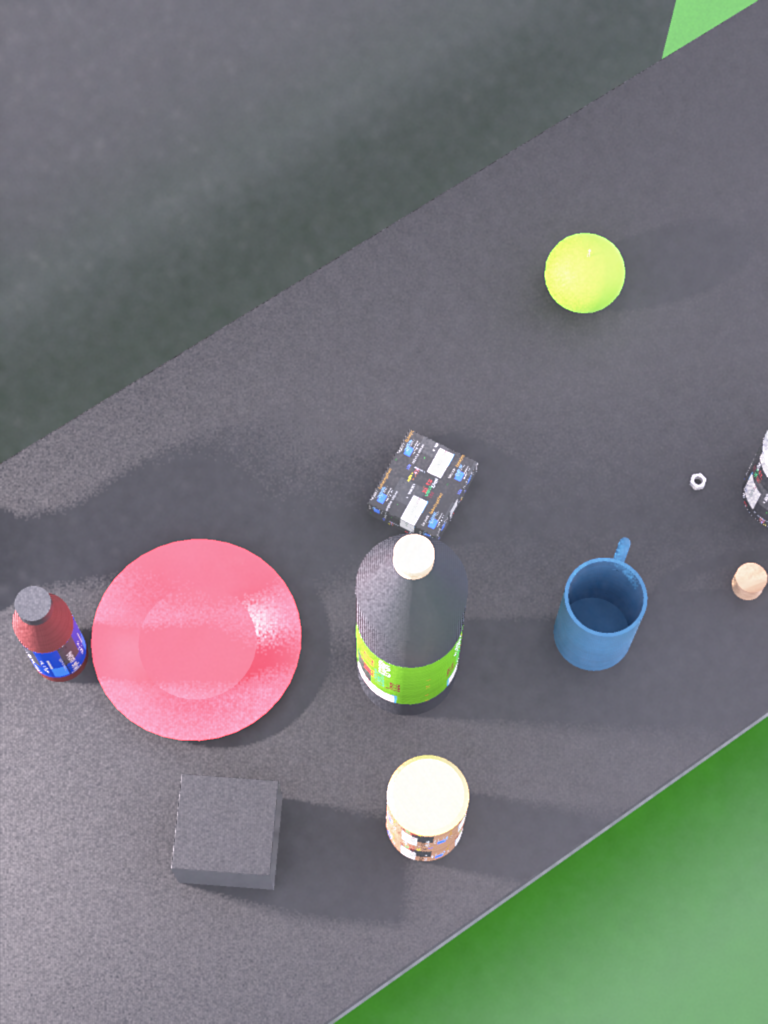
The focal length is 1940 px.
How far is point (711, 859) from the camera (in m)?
2.33
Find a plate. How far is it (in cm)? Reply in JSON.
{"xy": [196, 639], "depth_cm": 173.6}
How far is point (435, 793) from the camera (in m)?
1.57
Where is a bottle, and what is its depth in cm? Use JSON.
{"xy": [409, 622], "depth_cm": 148.6}
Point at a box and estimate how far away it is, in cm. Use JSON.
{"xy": [227, 831], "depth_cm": 161.1}
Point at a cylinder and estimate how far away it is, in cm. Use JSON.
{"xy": [749, 581], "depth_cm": 173.9}
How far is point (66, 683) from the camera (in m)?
1.73
